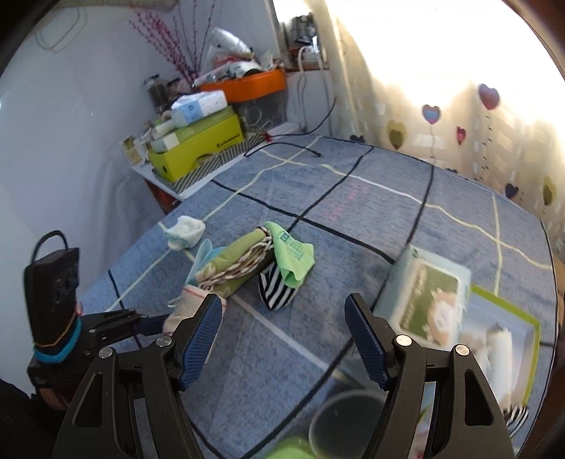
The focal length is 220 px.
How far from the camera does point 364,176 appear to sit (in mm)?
398

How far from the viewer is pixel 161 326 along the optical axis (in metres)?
0.182

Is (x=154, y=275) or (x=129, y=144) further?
(x=129, y=144)

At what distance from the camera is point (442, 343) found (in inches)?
4.83

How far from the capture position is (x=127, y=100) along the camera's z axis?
69.2 cm

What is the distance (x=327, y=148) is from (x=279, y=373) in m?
0.489

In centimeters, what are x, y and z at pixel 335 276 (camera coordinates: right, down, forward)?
(6.8, 4.7, 26.8)

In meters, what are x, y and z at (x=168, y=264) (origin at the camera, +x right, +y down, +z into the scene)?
(-0.193, 0.041, 0.335)

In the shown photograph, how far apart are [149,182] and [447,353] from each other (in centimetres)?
123.6

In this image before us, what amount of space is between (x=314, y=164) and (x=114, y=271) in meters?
0.490

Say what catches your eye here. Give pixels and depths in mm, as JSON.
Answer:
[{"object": "striped black-and-white sock", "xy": [275, 285], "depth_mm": 248}, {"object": "light green cloth", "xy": [291, 252], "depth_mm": 263}]

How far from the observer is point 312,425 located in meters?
0.118

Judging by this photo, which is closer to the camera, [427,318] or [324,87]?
[427,318]

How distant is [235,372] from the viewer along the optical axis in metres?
0.206

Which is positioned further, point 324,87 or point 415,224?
point 324,87

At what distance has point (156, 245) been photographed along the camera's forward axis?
37.5cm

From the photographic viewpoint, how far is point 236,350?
0.734ft

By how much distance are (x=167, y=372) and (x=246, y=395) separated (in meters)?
0.176
